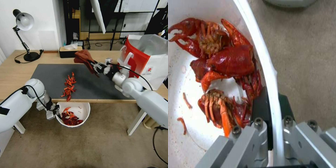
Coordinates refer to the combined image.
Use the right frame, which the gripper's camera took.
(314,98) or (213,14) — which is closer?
(213,14)

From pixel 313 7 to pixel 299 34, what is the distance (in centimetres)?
13.7

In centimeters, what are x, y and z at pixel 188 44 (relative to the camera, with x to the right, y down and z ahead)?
(-9.4, -4.4, 17.5)

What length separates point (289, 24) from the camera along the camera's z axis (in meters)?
0.704

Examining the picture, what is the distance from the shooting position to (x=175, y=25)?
167 mm

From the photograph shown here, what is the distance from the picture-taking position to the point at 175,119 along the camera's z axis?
0.205 meters

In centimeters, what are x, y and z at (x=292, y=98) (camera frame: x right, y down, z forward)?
(25.9, 7.0, 71.1)

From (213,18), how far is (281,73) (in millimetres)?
625

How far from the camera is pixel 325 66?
62.6 cm

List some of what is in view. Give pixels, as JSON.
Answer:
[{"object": "bowl", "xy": [200, 127]}]

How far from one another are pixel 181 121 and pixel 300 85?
643 mm

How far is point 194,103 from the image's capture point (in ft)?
0.655

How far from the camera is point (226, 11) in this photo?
0.145 m

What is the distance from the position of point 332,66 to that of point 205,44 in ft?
2.256

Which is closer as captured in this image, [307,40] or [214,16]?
[214,16]

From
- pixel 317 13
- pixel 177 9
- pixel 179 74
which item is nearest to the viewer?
pixel 177 9

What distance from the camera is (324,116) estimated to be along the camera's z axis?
62.9 cm

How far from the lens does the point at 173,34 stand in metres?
0.173
